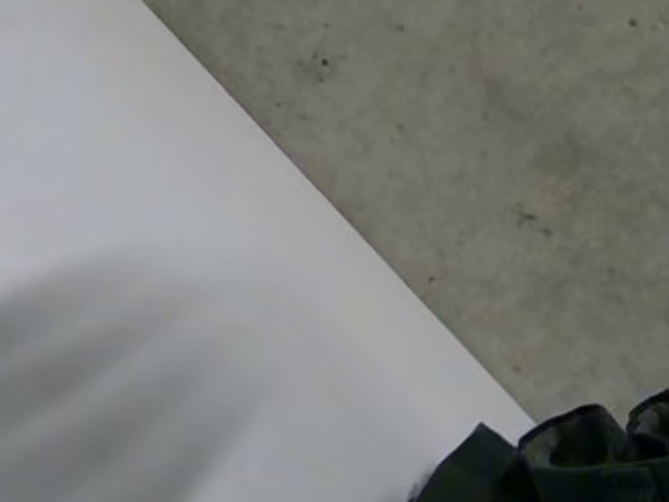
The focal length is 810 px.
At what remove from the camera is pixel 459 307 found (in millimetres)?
665

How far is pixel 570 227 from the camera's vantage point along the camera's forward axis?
63.3 cm

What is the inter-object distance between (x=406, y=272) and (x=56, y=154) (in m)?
0.36

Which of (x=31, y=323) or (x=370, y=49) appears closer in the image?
(x=31, y=323)

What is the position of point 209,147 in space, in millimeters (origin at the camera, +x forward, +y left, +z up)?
(534, 85, 70)

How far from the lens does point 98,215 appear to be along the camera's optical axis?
0.35m

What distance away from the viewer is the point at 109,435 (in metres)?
0.27

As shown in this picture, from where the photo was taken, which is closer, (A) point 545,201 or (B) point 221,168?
(B) point 221,168

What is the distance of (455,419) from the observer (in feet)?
1.73

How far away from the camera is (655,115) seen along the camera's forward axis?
0.60 meters

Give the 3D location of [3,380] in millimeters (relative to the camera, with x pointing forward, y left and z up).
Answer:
(245, 102, -40)

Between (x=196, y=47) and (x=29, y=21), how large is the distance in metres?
0.24

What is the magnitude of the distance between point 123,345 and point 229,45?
41.7 centimetres

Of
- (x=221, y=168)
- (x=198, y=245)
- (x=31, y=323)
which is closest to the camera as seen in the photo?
(x=31, y=323)

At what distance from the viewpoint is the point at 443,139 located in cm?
64.1

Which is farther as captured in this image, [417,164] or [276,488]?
[417,164]

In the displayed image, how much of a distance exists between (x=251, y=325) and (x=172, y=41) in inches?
13.46

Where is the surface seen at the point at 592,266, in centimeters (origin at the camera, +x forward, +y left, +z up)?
(63.5, -19.5, -1.0)

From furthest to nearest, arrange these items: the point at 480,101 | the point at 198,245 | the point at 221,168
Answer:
the point at 480,101 > the point at 221,168 > the point at 198,245

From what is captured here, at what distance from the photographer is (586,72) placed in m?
0.61

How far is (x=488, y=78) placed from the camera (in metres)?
0.62

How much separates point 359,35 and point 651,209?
0.843 feet

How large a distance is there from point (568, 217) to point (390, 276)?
0.14 metres
